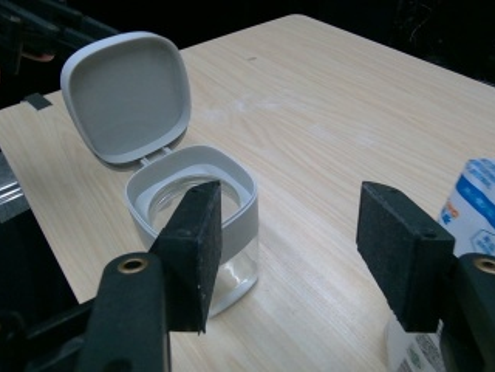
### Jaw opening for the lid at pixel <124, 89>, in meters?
0.075

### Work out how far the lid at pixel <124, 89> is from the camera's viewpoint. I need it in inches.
8.2

